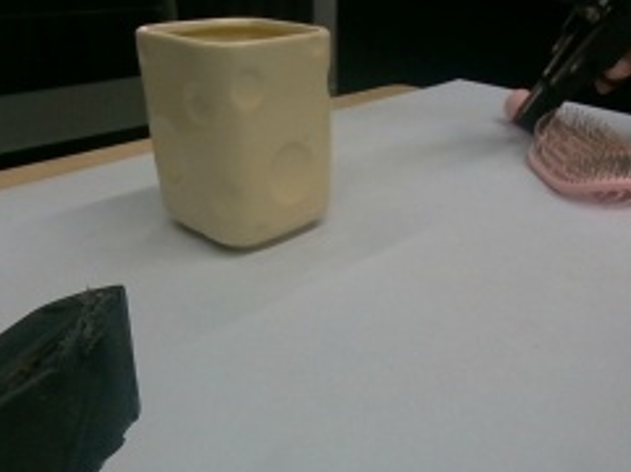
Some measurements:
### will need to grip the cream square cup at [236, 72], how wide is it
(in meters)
0.097 meters

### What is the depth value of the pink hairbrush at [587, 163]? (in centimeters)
41.8 centimeters

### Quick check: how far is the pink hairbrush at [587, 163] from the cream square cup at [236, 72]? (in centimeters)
27.4 centimeters

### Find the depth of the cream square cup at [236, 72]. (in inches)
10.4 inches

